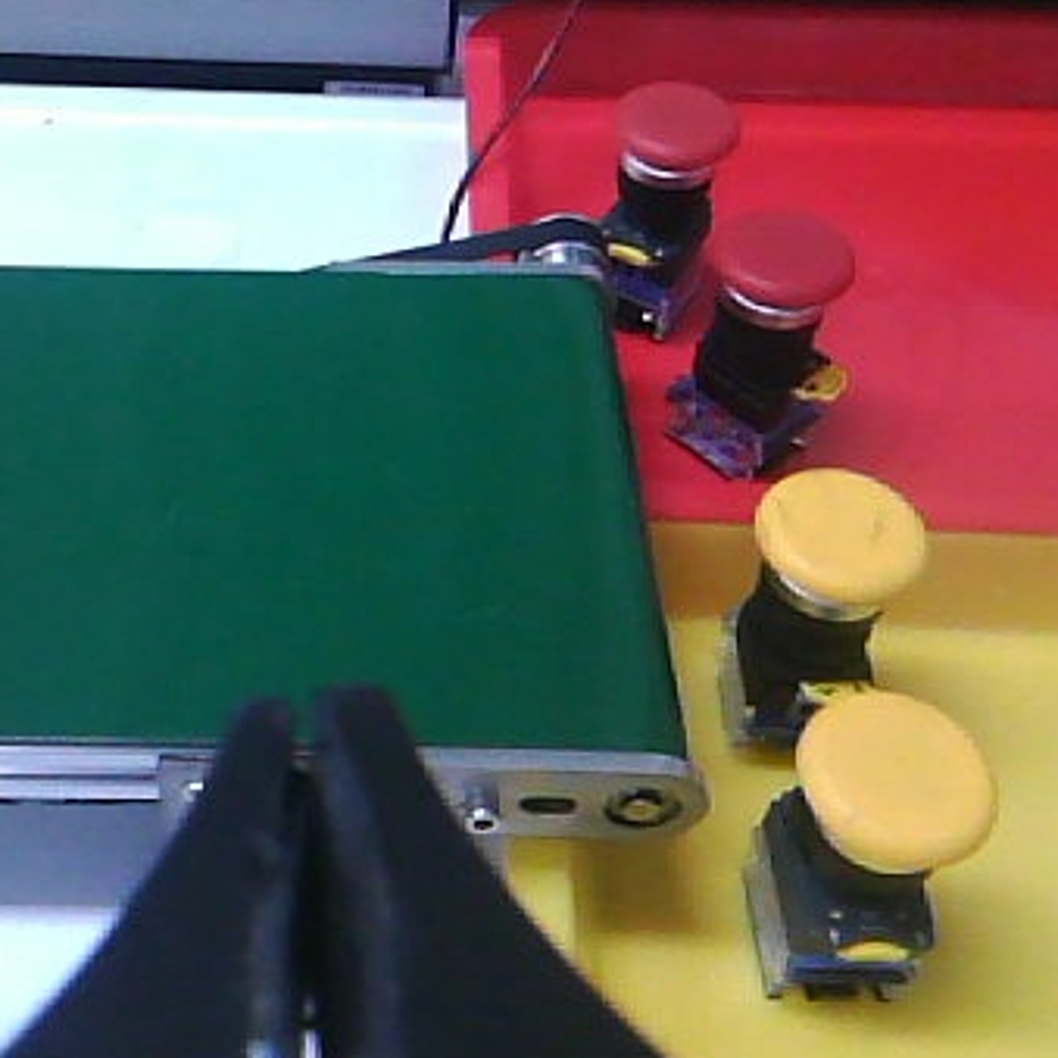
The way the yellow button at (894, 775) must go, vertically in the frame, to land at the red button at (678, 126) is up.
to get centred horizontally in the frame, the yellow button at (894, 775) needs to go left.
